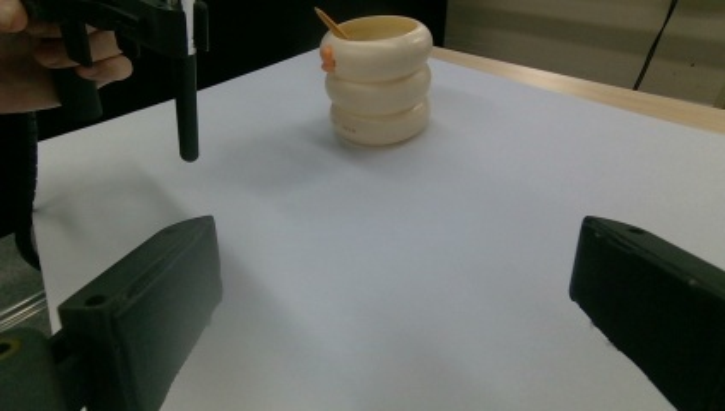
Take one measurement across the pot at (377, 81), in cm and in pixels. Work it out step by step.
Physical size ≈ 9.4 cm
Opposite edges: (327, 76), (430, 81)
Size in the image = √((430 - 327)² + (81 - 76)²) = 103 px
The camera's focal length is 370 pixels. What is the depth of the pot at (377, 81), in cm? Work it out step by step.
Distance from the camera = focal length × physical size / size in the image = 370 × 9.4 / 103 = 33.8 cm
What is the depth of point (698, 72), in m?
1.131
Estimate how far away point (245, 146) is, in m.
0.392
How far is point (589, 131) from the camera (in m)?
0.349
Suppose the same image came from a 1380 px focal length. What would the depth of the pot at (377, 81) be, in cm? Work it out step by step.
Distance from the camera = focal length × physical size / size in the image = 1380 × 9.4 / 103 = 125.9 cm
